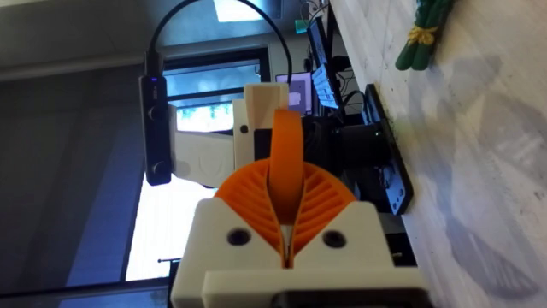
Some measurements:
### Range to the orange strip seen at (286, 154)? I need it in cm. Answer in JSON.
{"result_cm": 14.9}

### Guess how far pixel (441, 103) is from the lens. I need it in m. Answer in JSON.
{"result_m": 0.292}

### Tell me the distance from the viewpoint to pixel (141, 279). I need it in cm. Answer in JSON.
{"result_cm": 206.0}

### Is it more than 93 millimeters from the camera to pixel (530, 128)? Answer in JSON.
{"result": true}

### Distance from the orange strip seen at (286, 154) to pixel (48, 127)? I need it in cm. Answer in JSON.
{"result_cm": 315.1}

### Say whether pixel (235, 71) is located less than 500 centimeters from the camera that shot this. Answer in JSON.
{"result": true}

